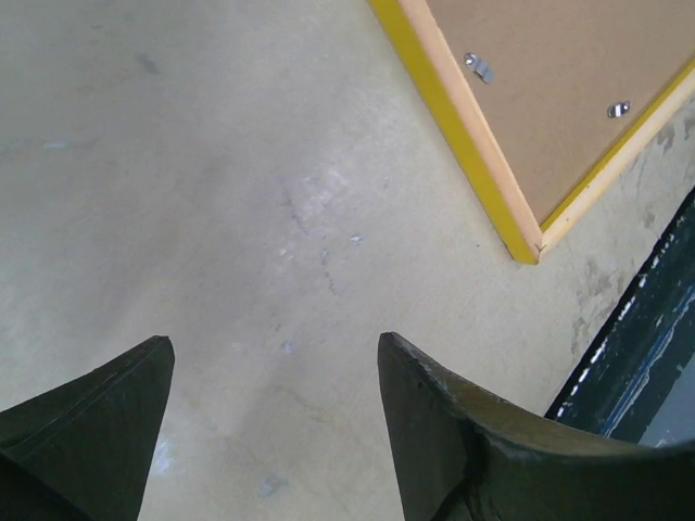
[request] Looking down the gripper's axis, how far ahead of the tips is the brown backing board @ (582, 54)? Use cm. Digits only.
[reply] 21.8
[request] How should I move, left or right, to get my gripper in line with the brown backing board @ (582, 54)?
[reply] right
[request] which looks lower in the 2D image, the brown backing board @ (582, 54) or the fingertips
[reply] the fingertips
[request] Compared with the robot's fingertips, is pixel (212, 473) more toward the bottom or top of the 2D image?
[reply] bottom
